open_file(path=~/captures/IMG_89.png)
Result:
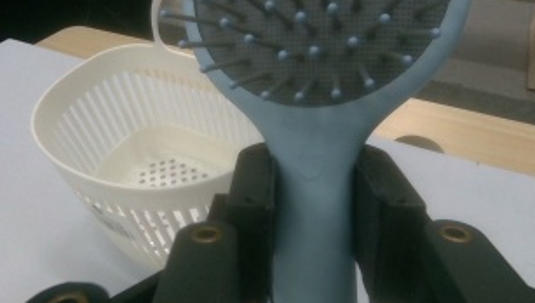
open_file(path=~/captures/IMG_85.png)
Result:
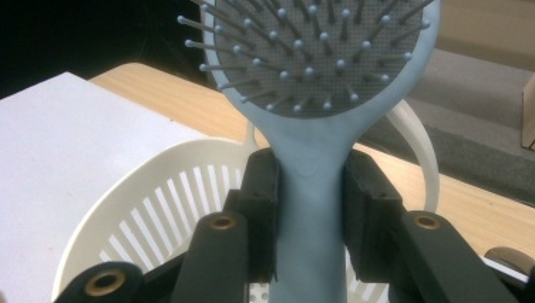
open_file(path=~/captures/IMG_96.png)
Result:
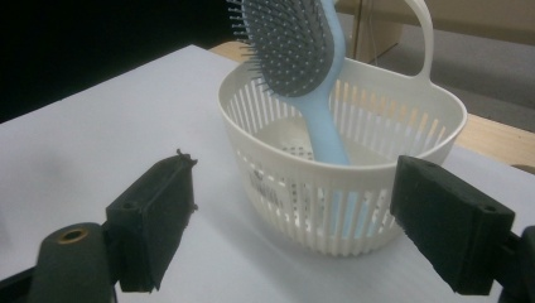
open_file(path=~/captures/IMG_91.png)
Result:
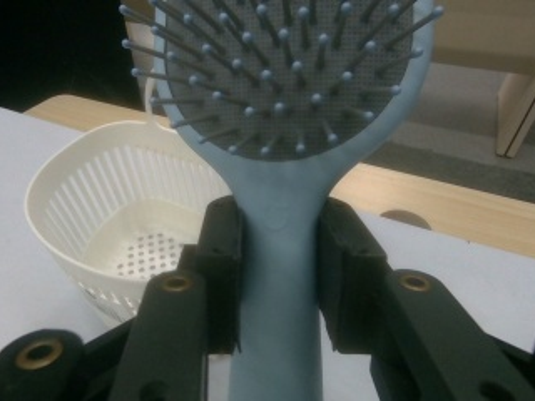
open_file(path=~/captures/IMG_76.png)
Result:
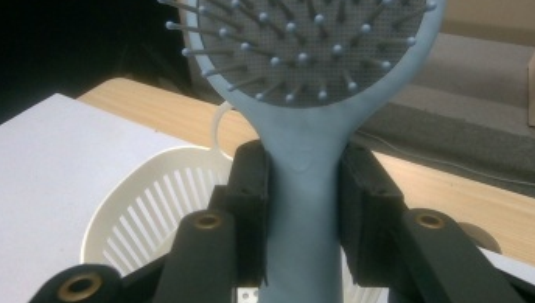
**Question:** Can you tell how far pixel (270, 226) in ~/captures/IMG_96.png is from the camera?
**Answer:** about 23.0 centimeters

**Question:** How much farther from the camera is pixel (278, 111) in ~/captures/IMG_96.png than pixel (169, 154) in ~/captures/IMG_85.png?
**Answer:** 11.0 centimeters

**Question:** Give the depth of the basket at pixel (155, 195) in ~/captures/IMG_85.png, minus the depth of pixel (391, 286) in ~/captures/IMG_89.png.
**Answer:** 9.1 centimeters

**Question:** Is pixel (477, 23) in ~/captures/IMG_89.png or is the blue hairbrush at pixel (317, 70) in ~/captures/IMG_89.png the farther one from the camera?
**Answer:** pixel (477, 23) in ~/captures/IMG_89.png

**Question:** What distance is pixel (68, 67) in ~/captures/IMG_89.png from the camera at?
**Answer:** about 46.6 centimeters

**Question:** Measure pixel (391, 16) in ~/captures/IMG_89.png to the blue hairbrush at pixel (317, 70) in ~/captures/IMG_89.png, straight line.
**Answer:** about 1.9 centimeters

